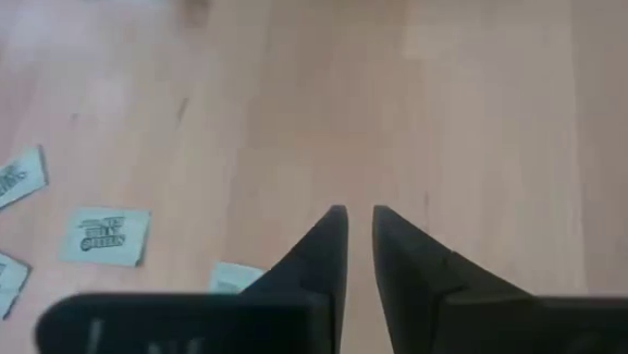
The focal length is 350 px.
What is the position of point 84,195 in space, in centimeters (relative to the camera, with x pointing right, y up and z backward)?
(-15.6, -1.3, -24.3)

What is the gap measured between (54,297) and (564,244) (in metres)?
0.295

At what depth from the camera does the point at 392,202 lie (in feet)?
0.638

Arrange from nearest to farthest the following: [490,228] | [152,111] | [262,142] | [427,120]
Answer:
[490,228]
[427,120]
[262,142]
[152,111]

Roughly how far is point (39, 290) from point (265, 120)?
0.182 meters

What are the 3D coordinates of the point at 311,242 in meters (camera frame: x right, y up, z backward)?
(0.000, -0.015, -0.080)

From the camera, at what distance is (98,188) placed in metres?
0.241

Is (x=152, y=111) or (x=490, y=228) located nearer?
(x=490, y=228)

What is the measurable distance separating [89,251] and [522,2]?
1.021ft

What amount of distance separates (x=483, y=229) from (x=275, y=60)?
0.536 feet

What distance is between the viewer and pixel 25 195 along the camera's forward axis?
25.3cm

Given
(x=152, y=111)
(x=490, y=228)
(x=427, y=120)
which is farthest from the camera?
(x=152, y=111)

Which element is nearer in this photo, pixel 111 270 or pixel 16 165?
pixel 111 270

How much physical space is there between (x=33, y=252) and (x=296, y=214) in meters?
0.184

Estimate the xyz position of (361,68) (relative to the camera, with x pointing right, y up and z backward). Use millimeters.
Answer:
(30, 68, -219)

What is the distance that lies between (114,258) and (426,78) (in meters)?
0.221

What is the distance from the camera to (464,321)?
5.1 centimetres

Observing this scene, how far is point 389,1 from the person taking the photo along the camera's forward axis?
0.227 metres

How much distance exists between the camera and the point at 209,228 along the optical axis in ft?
0.706

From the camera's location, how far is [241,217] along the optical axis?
0.212 m

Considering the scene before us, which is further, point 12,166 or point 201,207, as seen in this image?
point 12,166

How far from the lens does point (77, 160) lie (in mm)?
252

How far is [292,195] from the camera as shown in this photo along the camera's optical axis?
0.684 ft
